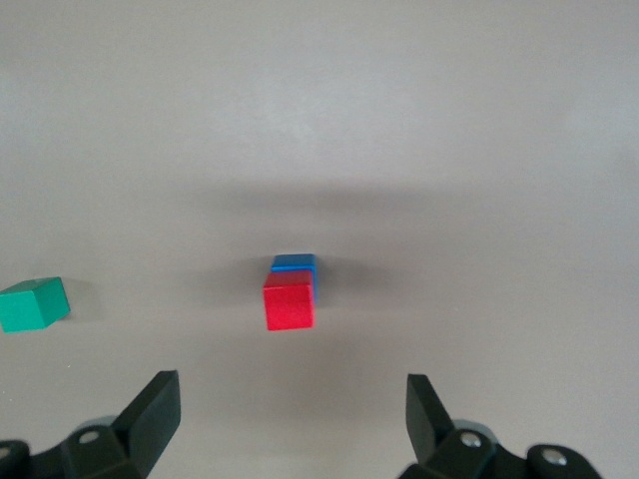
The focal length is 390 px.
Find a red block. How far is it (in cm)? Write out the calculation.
Position in the image: (287, 289)
Edges: (286, 271), (289, 329)
Apparent span = sqrt((289 - 286)^2 + (329 - 271)^2) = 58 px
Physical span: about 6.2 cm
Depth = focal length * physical span / apparent span = 390 * 6.2 / 58 = 41.7 cm
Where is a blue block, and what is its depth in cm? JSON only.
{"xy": [283, 261], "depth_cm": 45.6}
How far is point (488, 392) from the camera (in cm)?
52.9
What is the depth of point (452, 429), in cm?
11.5
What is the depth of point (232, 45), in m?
0.425
